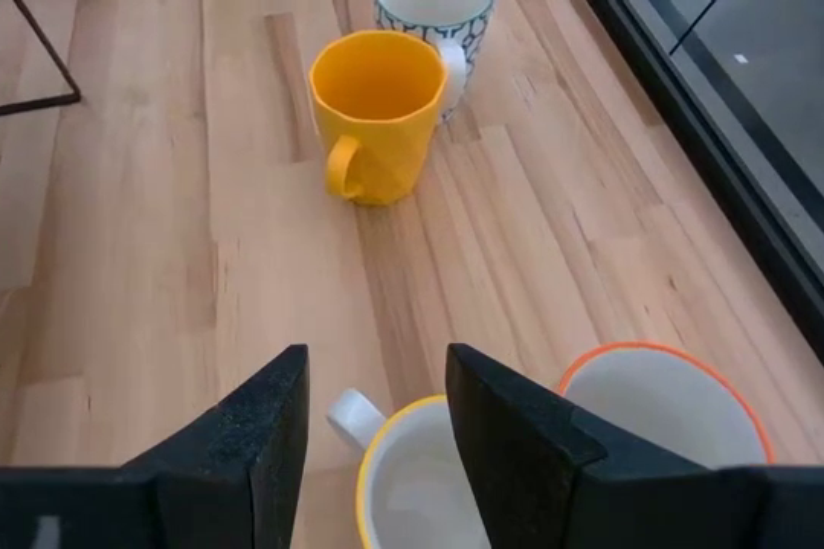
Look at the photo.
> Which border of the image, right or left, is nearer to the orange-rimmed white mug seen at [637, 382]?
Right
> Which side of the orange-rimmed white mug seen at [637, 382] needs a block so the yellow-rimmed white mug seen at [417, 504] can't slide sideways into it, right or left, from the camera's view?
Left
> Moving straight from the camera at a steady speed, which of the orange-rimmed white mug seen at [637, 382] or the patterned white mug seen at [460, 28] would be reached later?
The patterned white mug
